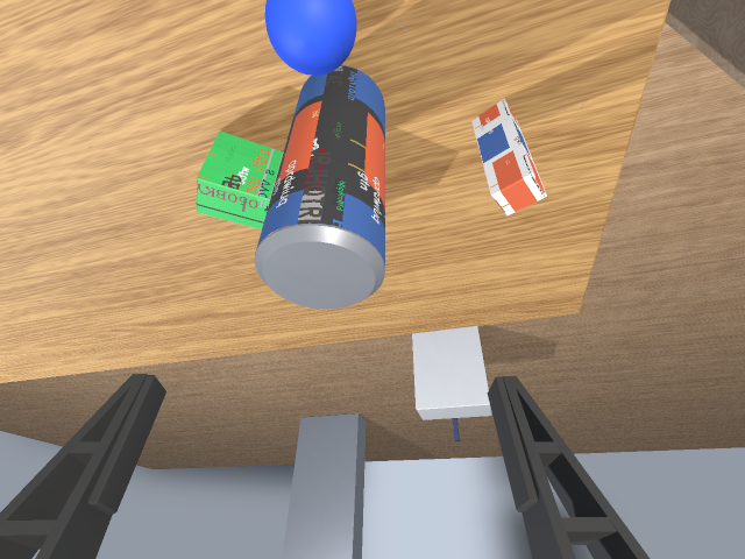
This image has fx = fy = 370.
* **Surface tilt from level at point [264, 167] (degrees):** 90
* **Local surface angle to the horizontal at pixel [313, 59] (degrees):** 23
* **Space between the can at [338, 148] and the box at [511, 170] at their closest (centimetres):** 5.5
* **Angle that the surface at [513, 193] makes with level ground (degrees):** 1
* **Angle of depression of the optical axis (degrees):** 37
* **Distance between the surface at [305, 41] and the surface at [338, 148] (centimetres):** 5.0
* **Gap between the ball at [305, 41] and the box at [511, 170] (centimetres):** 8.7
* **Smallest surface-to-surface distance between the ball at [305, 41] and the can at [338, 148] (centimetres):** 0.5
